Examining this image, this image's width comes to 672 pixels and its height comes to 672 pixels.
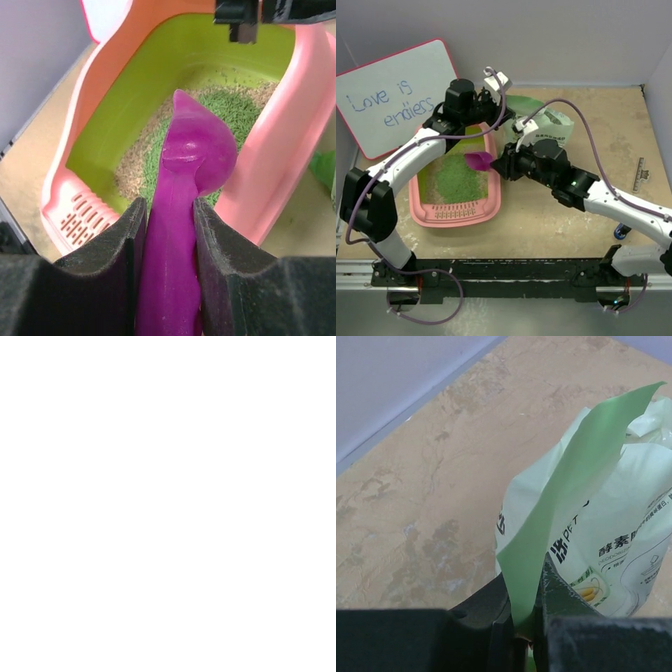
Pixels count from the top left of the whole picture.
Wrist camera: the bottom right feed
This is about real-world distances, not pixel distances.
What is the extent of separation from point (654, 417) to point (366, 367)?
415mm

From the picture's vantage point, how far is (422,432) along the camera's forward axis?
0.51m

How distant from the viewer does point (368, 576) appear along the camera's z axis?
0.40 meters

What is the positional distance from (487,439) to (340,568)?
271mm

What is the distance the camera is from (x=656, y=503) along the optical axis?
0.21 metres

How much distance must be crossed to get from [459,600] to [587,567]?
0.23 m

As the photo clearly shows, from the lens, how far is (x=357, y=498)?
45.6 cm

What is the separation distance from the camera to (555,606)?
79mm

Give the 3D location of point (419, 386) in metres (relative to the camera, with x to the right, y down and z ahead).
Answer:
(-0.141, -0.201, 0.541)

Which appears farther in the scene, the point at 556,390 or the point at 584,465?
the point at 556,390

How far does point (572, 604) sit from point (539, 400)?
19.51 inches

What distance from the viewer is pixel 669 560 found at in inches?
15.09

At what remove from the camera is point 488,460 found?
47.4 cm

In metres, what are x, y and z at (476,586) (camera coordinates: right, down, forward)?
(-0.032, 0.104, 0.387)

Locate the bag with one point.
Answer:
(613, 518)

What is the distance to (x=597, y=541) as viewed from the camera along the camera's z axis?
0.642ft

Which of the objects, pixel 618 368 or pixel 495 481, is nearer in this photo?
pixel 495 481

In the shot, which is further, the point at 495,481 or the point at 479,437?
the point at 479,437
